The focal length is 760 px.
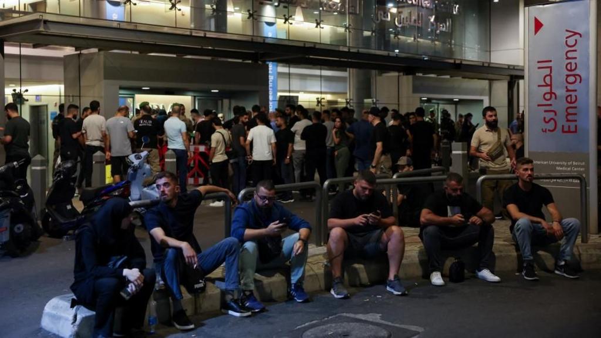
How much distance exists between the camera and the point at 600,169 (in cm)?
1148

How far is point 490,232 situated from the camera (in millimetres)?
9055

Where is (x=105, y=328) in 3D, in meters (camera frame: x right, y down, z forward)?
(-1.60, 1.31, 6.26)

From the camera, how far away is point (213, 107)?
21.6 metres

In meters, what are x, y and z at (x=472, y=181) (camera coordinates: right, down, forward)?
(4.40, 0.33, 19.56)

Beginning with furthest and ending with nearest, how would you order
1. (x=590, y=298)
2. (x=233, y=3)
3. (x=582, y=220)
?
(x=233, y=3)
(x=582, y=220)
(x=590, y=298)

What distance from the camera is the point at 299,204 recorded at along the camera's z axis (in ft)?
44.2

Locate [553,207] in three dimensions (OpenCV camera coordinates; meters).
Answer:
(3.08, 0.47, 9.28)

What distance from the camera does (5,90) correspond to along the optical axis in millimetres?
17422

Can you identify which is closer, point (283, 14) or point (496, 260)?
point (496, 260)

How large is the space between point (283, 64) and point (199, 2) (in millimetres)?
4750

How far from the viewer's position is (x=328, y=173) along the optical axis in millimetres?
16156

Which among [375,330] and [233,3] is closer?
[375,330]

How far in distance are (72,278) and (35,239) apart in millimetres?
2005

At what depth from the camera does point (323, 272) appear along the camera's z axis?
847 centimetres

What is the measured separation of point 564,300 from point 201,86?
1391cm

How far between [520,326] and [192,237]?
323cm

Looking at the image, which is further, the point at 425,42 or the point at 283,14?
the point at 425,42

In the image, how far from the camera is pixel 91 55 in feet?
60.0

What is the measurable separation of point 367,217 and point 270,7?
1316 cm

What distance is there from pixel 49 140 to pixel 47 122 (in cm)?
53

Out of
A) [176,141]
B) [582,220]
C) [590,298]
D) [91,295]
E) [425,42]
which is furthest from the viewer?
[425,42]

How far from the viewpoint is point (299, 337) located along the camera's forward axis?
6715 millimetres
